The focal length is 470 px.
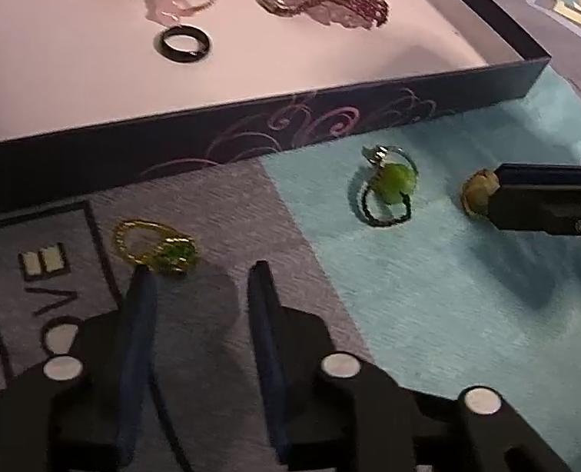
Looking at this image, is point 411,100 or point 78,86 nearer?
point 78,86

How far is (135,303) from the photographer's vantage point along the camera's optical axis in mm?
97

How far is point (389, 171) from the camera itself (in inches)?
6.85

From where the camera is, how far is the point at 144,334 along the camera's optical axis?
9.3cm

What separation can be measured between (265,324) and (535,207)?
124mm

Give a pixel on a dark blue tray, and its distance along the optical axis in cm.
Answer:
[348, 123], 17.6 cm

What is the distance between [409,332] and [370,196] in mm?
54

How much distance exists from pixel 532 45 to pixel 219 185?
0.672ft

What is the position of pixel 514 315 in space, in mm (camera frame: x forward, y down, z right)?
(168, 33, 87)

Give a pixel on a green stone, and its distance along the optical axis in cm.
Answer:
(164, 254), 13.6 cm

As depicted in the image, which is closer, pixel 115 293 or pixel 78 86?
pixel 115 293

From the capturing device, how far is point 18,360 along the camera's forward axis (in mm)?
108

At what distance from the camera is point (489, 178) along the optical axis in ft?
0.60

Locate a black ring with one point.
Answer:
(186,43)

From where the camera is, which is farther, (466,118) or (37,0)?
(466,118)

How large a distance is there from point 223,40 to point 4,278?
14.0cm

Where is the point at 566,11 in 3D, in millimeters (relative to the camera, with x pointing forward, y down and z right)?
(378, -204, 290)

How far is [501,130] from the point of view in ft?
0.74

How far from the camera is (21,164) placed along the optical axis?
114 millimetres

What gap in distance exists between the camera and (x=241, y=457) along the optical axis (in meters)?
0.12

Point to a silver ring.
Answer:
(379, 154)
